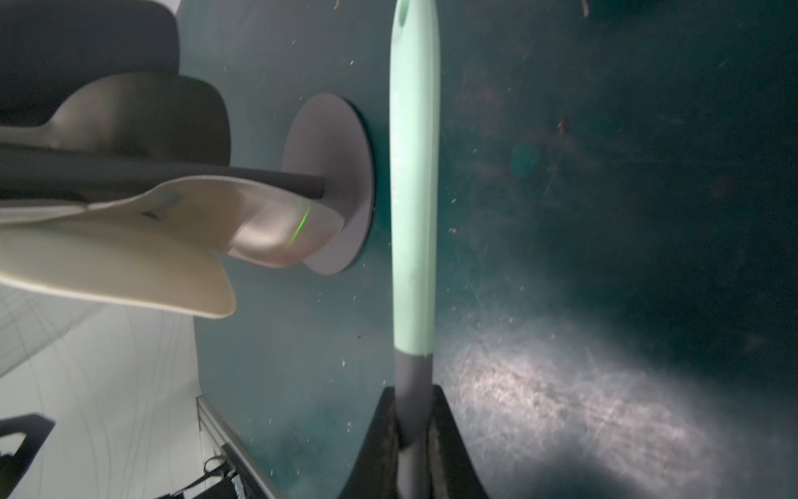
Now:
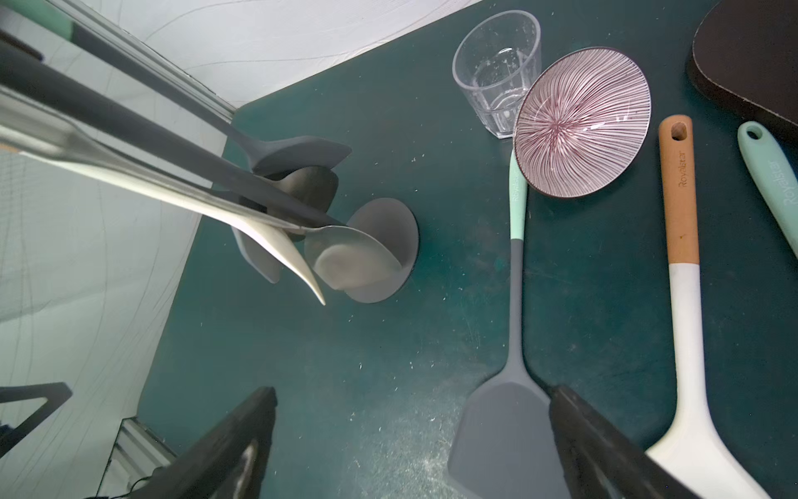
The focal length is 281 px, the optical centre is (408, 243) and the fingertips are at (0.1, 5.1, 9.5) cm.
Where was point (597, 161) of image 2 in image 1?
out of view
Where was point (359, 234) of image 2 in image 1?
[230, 184]
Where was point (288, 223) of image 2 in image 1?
[43, 208]
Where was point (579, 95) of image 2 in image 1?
out of view
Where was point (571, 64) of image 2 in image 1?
out of view
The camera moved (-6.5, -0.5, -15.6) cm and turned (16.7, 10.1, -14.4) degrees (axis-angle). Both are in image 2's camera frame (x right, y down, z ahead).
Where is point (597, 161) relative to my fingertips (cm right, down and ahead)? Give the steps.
Match in image 1: out of view, so can't triangulate
Depth ≈ 25.4 cm
Right of the camera ≈ 17.1 cm
Down from the camera ≈ -6.8 cm
Offset = (right, down, depth) - fingertips = (17.1, -6.8, 25.4) - (0.1, 5.1, 9.5) = (17.0, -11.9, 15.9) cm
Is that point where the fingertips would close? no
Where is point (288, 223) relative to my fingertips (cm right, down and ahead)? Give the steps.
Match in image 1: (43, 208)
Lens distortion: small
Without the rotation = (43, 208) rotated by (-16.7, -10.1, 14.4) degrees = (-87, 172)
Parallax in x = -87 - 288 = -375 px
Pixels from centre = -87 - 408 = -495 px
Depth = (focal length * move right - pixels from centre * move ahead) / parallax = (281 * (-6.5) - (-495) * (-15.6)) / (-375) = (-1826.5 - 7722) / (-375) = -9548.5 / (-375) = 25.5 cm
Right of the camera ≈ -11.0 cm
Down from the camera ≈ -1.7 cm
Offset = (right, down, depth) - fingertips = (-11.0, -1.7, 25.5) - (0.1, 5.1, 9.5) = (-11.1, -6.8, 16.0) cm
Is that point where the fingertips would close? no
